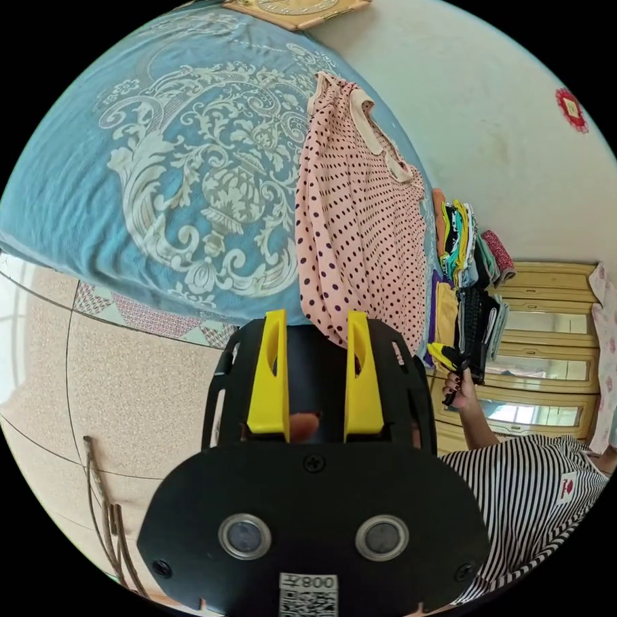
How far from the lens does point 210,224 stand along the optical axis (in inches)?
5.86

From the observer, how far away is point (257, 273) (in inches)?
7.25

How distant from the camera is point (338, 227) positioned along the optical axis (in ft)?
0.816

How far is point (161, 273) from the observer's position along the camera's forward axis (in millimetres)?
141

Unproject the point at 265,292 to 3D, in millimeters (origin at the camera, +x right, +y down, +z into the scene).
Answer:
(-45, -17, 195)

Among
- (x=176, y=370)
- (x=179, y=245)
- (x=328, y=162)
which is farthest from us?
(x=176, y=370)

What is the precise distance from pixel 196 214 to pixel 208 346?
24.24 inches

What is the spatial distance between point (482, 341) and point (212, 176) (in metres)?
1.255

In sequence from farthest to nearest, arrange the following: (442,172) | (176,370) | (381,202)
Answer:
(442,172)
(176,370)
(381,202)

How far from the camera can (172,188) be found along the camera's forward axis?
0.404ft

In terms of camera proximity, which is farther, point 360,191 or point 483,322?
point 483,322

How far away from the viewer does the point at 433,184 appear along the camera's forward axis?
0.848 metres

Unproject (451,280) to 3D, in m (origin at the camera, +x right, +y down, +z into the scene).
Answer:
(0.721, -0.151, 0.801)

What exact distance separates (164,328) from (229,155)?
60.3 cm

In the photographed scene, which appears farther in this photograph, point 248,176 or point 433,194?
point 433,194

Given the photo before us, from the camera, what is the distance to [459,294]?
3.182 feet

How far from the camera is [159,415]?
1.627 feet

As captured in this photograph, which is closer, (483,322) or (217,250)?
(217,250)

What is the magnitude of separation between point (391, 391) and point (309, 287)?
157 mm

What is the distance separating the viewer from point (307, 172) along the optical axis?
8.53 inches

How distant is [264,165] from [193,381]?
69.9cm

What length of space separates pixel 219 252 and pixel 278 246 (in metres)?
0.065

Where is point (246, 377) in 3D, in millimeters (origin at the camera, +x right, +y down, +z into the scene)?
(-27, 29, 78)
